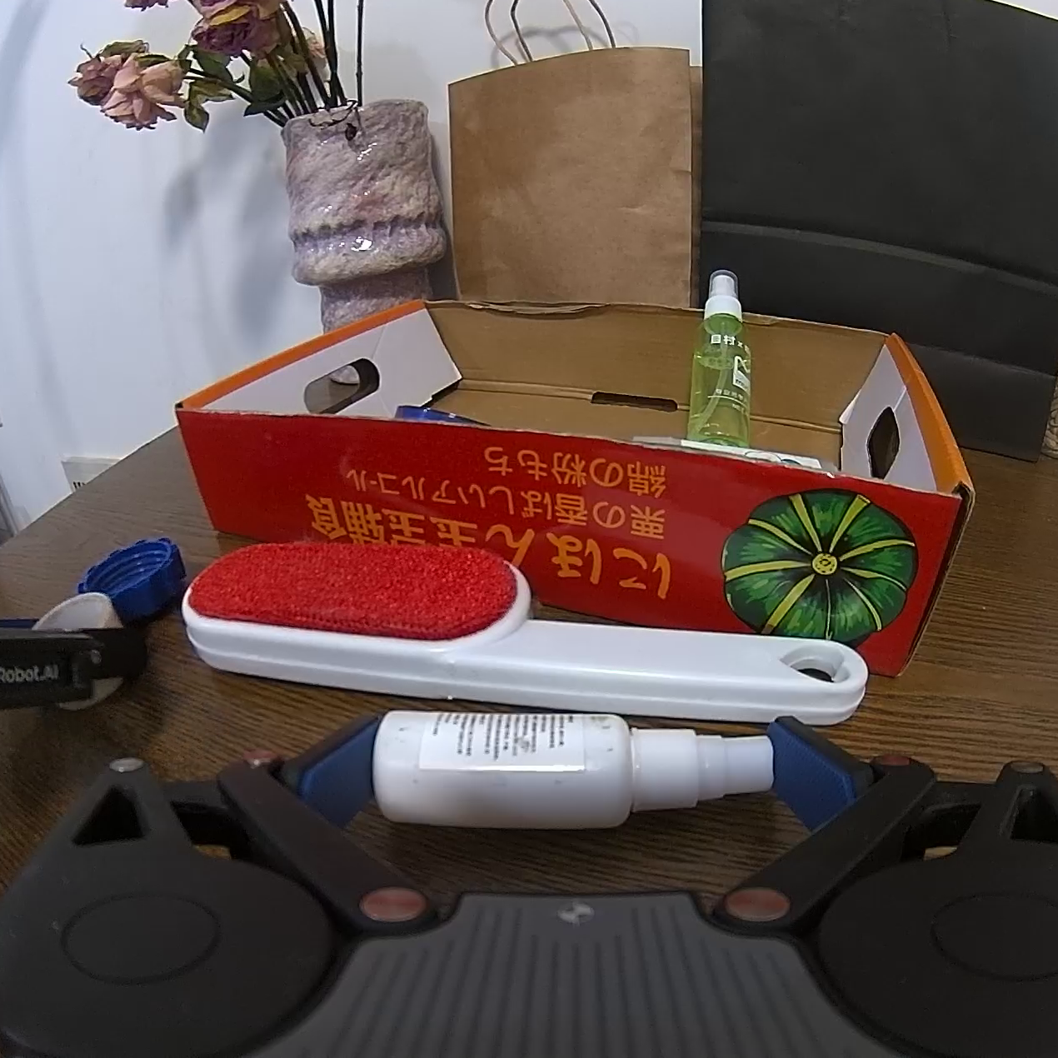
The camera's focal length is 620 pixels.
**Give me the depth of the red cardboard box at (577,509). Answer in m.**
approx. 0.195 meters

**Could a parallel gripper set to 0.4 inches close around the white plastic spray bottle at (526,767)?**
no

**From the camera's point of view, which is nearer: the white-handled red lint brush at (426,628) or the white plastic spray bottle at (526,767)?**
the white plastic spray bottle

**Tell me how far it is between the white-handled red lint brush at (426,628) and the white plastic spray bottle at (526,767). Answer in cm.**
approx. 7.0 centimeters

